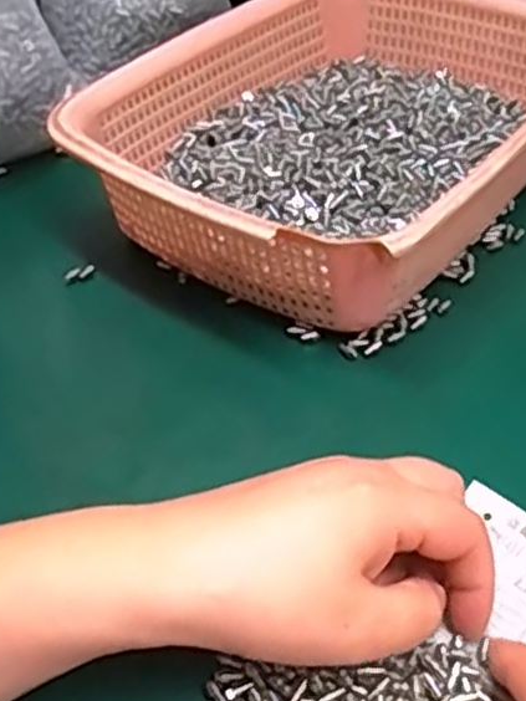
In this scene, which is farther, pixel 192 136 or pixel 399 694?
pixel 192 136

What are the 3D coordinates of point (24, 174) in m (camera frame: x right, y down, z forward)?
(-0.147, -0.108, 0.551)

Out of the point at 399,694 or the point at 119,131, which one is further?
the point at 119,131

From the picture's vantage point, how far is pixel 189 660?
11.80 inches

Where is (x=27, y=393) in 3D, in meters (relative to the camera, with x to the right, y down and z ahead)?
(-0.171, 0.032, 0.639)

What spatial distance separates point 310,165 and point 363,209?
0.04 metres

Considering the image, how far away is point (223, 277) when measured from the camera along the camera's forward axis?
438mm

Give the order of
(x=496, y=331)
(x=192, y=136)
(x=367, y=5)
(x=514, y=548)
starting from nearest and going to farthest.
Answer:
1. (x=514, y=548)
2. (x=496, y=331)
3. (x=192, y=136)
4. (x=367, y=5)

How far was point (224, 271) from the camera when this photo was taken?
16.96 inches

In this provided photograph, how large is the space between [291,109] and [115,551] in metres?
0.36

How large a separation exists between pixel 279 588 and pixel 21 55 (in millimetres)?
378

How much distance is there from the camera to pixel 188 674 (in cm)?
29.7

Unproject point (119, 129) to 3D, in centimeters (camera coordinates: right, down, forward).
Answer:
(-7.8, -12.1, 48.9)

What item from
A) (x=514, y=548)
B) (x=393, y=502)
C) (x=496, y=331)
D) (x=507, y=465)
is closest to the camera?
(x=393, y=502)

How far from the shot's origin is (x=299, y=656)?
0.26 metres

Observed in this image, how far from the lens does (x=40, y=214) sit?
54.9 centimetres

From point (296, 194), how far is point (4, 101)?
6.87 inches

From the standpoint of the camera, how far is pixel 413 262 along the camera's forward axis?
0.40 metres

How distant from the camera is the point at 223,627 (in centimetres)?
25.3

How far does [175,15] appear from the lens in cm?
57.9

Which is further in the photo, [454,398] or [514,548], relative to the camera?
[454,398]

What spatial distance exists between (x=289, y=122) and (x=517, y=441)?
0.25 m

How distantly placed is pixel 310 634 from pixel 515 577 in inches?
3.97
